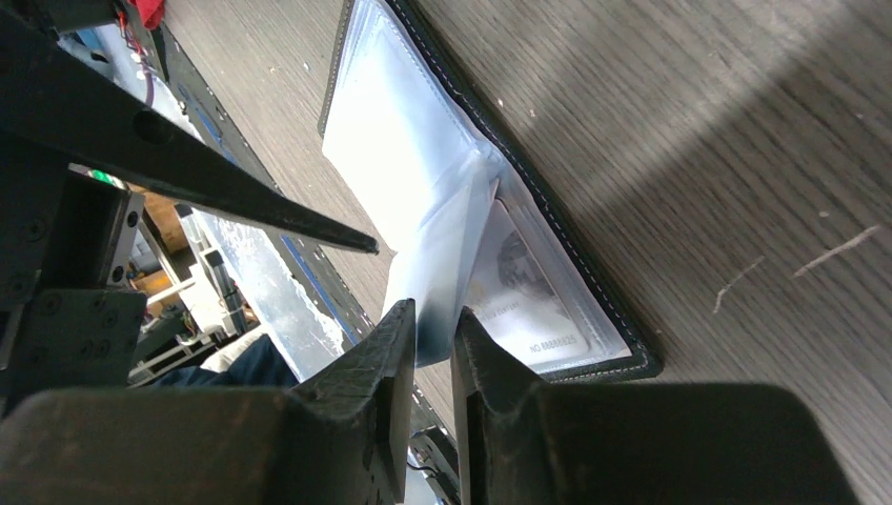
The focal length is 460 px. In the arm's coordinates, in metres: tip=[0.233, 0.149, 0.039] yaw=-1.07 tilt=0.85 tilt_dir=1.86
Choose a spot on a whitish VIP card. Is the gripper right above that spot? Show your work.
Whitish VIP card: pixel (512, 300)
Spot straight below the gripper: (487, 276)
Offset right in the picture ≈ 0.012 m
Offset up in the picture ≈ -0.003 m
Picture right, in the arm's axes = (cos(yaw), sin(yaw)) = (cos(-1.07), sin(-1.07)) = (0.480, -0.877)
Picture up, in the arm's axes = (-sin(yaw), cos(yaw)) = (0.877, 0.480)
Move = offset right × picture right + offset up × picture up = 0.012 × (0.480, -0.877) + (-0.003) × (0.877, 0.480) = (0.003, -0.012) m
Target = tip + move = (0.233, 0.149) + (0.003, -0.012) = (0.236, 0.137) m
Length of the move = √(0.003² + (-0.012)²) = 0.012 m
Lined up (within 0.02 m)? 0.012 < 0.02, so yes
